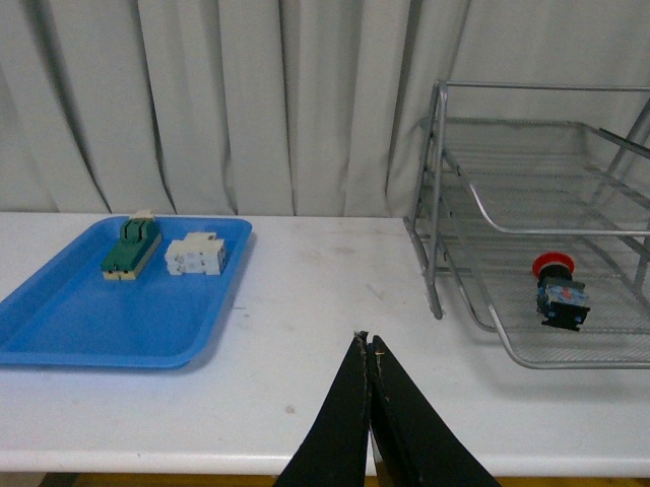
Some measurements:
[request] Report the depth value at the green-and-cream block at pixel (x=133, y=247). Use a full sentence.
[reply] The estimated depth of the green-and-cream block at pixel (x=133, y=247) from the camera is 59.7 centimetres.
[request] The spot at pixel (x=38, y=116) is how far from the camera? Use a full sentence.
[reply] Relative to the camera, the spot at pixel (x=38, y=116) sits at a depth of 63.8 centimetres.
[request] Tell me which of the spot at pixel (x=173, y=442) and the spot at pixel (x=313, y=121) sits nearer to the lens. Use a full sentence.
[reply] Of the spot at pixel (x=173, y=442) and the spot at pixel (x=313, y=121), nearest the camera position is the spot at pixel (x=173, y=442).
